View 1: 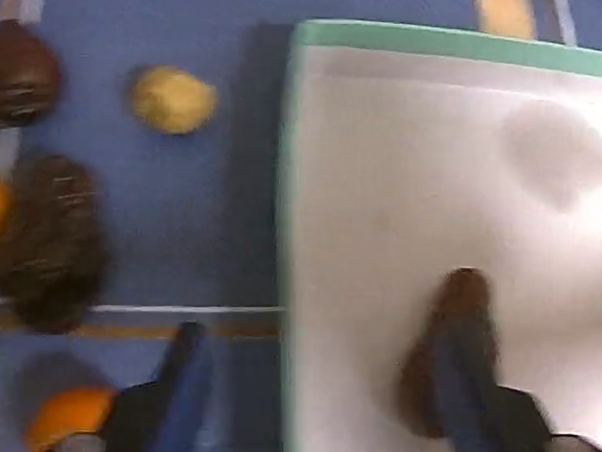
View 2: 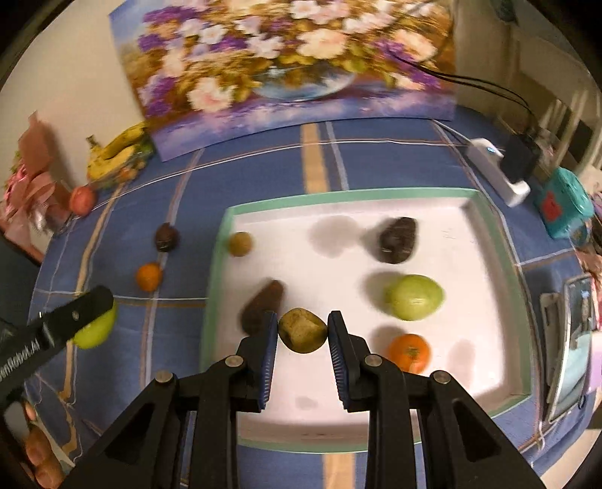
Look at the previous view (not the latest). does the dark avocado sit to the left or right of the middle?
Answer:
left
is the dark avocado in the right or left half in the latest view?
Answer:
right
